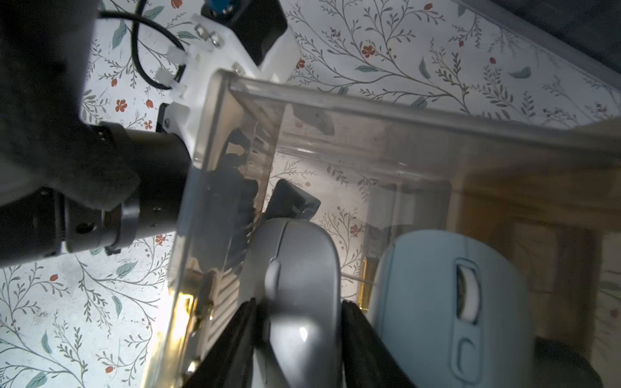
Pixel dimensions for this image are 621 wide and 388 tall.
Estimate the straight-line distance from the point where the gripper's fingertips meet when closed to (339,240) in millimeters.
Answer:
181

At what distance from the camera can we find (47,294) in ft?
0.92

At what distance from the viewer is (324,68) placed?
277mm

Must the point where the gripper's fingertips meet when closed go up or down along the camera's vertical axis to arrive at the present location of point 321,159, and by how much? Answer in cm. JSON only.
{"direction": "up", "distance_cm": 8.7}

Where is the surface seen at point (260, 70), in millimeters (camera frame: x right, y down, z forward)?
(-22, -61, 119)

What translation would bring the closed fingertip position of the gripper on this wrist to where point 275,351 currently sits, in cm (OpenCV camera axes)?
(-1.1, 0.8, -1.1)

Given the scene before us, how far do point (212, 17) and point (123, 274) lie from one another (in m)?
0.31

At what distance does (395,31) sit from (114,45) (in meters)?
0.37

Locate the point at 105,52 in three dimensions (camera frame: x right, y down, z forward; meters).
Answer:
(-0.259, -0.171, 0.288)

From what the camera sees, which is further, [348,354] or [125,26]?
[125,26]

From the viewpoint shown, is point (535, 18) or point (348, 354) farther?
point (535, 18)

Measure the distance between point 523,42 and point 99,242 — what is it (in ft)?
1.46

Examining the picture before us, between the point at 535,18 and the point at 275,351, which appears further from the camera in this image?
the point at 535,18

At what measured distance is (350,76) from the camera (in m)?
0.28

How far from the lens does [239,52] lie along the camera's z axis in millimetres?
109

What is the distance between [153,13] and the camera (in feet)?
0.94

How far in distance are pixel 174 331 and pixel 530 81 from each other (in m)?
0.42

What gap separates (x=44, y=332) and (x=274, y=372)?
39.1 centimetres

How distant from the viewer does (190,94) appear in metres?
0.11

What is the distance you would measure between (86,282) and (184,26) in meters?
0.34

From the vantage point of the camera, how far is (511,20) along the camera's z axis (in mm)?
270

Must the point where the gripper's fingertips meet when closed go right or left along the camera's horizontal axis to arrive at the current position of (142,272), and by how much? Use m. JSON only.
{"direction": "left", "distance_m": 0.203}

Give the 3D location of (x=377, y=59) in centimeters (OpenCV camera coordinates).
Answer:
(9.7, -15.5, 27.5)

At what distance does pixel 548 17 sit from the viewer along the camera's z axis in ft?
0.89

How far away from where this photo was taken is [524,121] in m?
0.27
